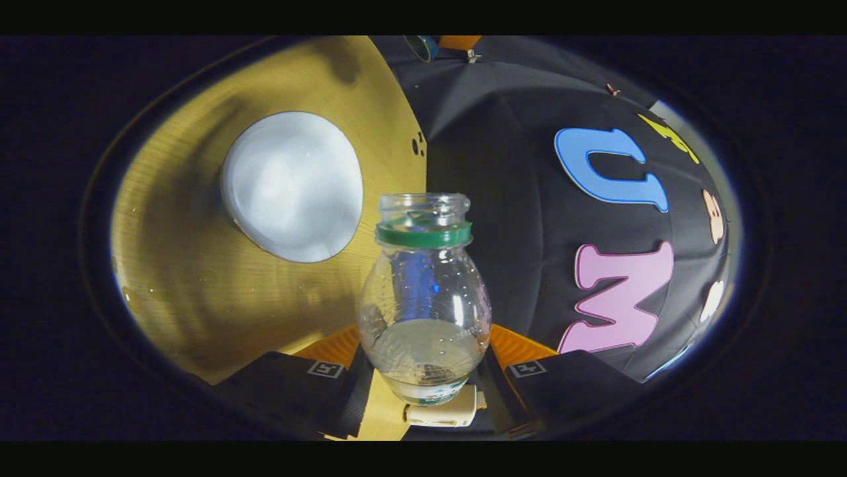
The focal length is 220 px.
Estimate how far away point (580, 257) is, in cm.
41.2
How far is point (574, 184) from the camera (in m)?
0.435
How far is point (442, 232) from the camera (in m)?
0.077
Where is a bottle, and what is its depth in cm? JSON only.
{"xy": [425, 307], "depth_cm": 8.4}
